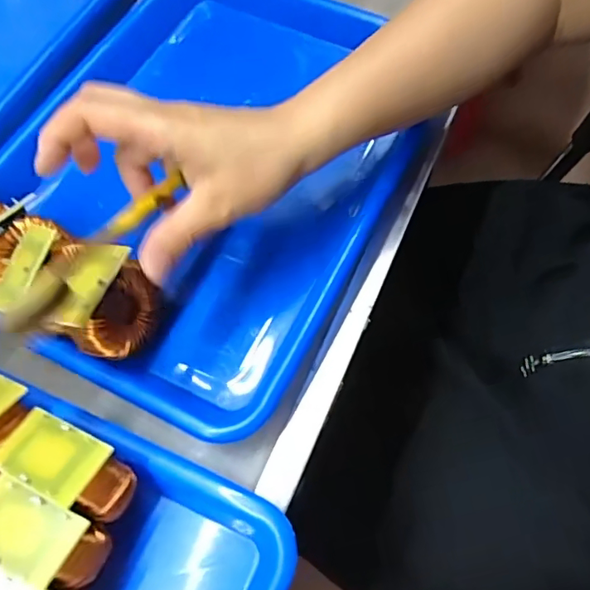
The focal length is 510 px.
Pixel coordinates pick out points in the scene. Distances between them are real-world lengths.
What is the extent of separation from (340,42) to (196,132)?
21.5 cm

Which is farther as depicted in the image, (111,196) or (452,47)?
(111,196)

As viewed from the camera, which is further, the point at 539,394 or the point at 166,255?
the point at 539,394

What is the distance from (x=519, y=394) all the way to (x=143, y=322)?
0.304m

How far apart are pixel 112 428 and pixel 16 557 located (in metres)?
0.069

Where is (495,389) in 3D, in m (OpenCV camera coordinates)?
(0.175, 0.082, 0.427)

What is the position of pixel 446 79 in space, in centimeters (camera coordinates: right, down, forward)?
(9.1, -12.8, 29.2)

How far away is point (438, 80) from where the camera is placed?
0.290 metres

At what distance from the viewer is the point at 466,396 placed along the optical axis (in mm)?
438

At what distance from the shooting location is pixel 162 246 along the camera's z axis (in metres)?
0.259

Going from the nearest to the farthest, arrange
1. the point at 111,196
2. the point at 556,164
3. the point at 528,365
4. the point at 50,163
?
the point at 50,163, the point at 111,196, the point at 528,365, the point at 556,164

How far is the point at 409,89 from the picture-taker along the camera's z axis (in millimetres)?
285

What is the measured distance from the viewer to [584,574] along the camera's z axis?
0.389 meters

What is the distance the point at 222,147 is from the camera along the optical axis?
0.256m

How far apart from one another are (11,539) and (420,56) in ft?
1.013

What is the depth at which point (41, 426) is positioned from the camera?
0.262m

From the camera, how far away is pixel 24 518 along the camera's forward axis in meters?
0.242

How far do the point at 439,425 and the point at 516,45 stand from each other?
30.5cm

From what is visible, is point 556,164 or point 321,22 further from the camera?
point 556,164

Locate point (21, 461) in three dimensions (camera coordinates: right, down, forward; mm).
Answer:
(-125, 77, 254)

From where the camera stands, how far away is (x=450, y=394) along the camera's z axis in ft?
1.464

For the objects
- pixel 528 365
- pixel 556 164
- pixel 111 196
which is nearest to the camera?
pixel 111 196
